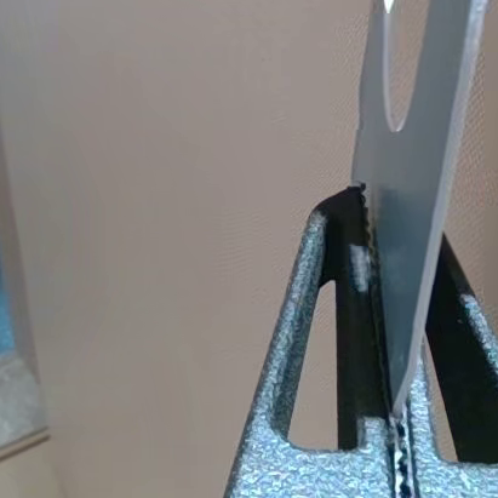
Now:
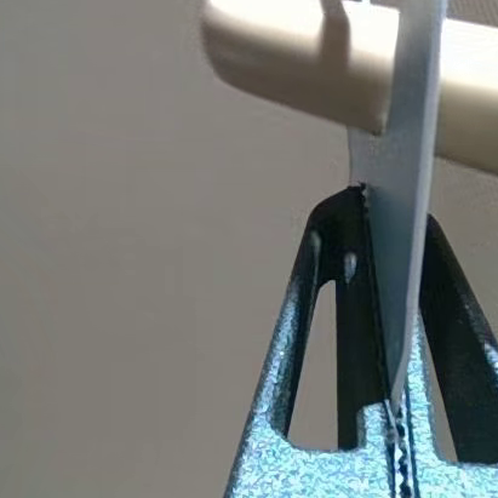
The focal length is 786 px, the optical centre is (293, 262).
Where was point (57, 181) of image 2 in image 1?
[148, 4]
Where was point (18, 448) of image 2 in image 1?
[119, 256]
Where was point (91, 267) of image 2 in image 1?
[169, 83]
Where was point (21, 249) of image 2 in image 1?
[122, 70]
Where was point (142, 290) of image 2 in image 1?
[203, 103]
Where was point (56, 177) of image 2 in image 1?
[147, 0]
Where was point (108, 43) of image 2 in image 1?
out of view
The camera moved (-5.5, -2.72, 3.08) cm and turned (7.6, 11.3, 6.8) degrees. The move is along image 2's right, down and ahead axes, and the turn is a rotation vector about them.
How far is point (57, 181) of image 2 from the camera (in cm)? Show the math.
In image 1: (148, 4)
Lens distortion: small
Without the rotation = (148, 4) rotated by (-7.6, -11.3, -6.8) degrees = (-38, 132)
Disparity in x = -38 - 57 = -95 px
Pixels from centre = -38 - 293 = -331 px
Depth = (focal length · move right - pixels from centre · move ahead) / disparity = (786 · (-5.5) - (-331) · 3.08) / (-95) = (-4323 - (-1019.48)) / (-95) = -3303.52 / (-95) = 34.8 cm
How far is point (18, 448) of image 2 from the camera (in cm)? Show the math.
In image 1: (119, 256)
Lens distortion: small
Without the rotation = (119, 256) rotated by (-7.6, -11.3, -6.8) degrees = (-49, 396)
Disparity in x = -49 - 18 = -67 px
Pixels from centre = -49 - 293 = -342 px
Depth = (focal length · move right - pixels from centre · move ahead) / disparity = (786 · (-5.5) - (-342) · 3.08) / (-67) = (-4323 - (-1053.36)) / (-67) = -3269.64 / (-67) = 48.8 cm
